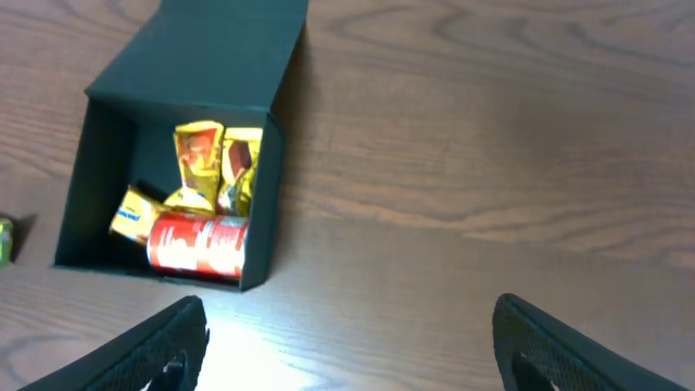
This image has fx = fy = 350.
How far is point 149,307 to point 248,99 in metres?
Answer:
That's roughly 0.270 metres.
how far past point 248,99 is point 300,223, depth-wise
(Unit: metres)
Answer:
Estimated 0.057 metres.
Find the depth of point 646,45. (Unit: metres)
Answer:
Point 646,45 sits about 0.431 metres away.
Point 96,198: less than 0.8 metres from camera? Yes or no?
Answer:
yes
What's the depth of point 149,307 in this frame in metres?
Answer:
Depth: 0.412 metres.
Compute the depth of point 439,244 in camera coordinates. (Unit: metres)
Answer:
Maybe 0.407 metres.
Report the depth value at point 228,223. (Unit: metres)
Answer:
Maybe 0.363 metres.
